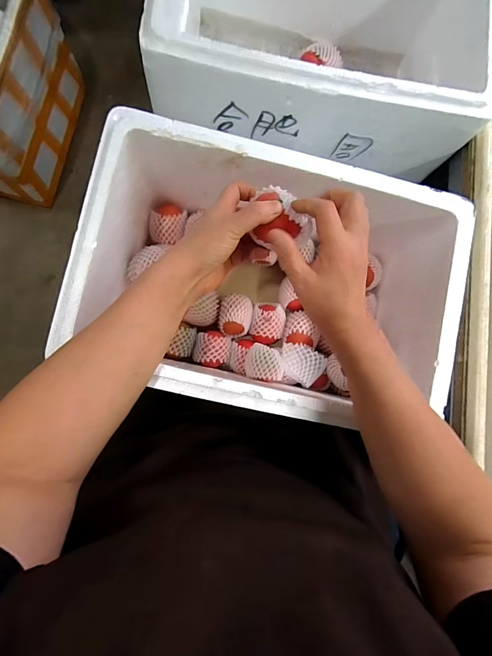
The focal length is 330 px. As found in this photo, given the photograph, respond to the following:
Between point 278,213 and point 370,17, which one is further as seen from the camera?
point 370,17

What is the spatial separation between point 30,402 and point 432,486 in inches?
13.71

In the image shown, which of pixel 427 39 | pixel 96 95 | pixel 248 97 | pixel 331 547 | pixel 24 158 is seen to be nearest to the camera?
pixel 331 547

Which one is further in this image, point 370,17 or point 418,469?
point 370,17

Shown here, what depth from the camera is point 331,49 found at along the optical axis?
58.0 centimetres

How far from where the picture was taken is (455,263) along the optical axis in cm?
38.8

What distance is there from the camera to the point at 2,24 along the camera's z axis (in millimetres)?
828

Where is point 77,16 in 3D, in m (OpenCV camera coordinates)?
(-0.658, -1.214, 1.290)

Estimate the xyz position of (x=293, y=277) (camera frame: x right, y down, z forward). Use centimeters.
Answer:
(4.5, -4.8, 31.6)

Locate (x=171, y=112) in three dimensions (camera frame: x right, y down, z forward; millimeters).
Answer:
(-104, -304, 467)

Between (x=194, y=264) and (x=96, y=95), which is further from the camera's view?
(x=96, y=95)

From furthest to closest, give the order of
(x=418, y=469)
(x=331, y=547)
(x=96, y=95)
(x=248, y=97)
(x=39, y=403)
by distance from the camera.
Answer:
(x=96, y=95) → (x=248, y=97) → (x=418, y=469) → (x=39, y=403) → (x=331, y=547)

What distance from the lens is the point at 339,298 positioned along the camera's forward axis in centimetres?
31.5

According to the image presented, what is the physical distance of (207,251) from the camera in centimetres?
32.8

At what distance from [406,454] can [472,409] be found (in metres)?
0.178

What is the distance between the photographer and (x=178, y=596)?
0.176m

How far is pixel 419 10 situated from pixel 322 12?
0.163 m

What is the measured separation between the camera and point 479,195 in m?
0.448

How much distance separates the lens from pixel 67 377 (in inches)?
10.93

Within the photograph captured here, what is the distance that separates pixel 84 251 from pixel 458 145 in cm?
51.8

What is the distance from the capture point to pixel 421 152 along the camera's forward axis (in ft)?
1.585

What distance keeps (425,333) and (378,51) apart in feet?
1.885

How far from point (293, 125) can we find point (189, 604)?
52.8 centimetres
